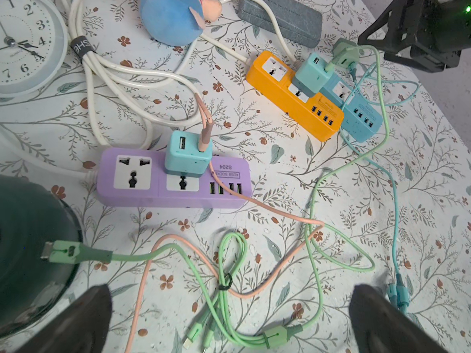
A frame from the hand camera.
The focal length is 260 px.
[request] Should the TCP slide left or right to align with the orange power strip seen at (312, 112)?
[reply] Right.
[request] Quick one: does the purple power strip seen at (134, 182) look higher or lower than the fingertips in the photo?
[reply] Higher.
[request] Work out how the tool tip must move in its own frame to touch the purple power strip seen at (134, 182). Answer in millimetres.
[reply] Left by 99 millimetres / down by 47 millimetres / forward by 148 millimetres.
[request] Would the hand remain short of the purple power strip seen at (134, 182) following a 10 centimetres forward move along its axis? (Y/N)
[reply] Y.
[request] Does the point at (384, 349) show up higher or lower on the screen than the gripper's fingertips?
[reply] Lower.
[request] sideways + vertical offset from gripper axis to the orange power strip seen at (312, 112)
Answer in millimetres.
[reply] Right by 109 millimetres / down by 29 millimetres.
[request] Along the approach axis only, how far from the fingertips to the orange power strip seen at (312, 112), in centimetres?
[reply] ~29.5 centimetres.
